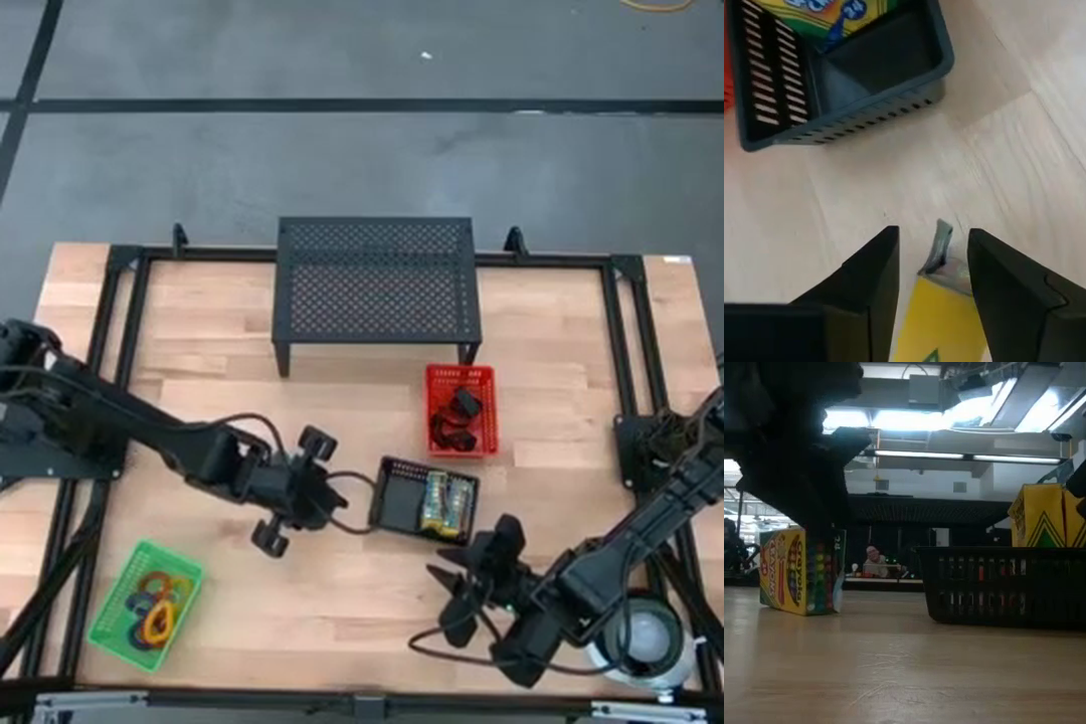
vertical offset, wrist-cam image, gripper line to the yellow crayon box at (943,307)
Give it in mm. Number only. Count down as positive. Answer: +66
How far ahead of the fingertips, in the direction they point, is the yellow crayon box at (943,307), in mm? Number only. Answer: 44
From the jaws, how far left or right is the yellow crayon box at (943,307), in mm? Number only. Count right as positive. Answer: +13
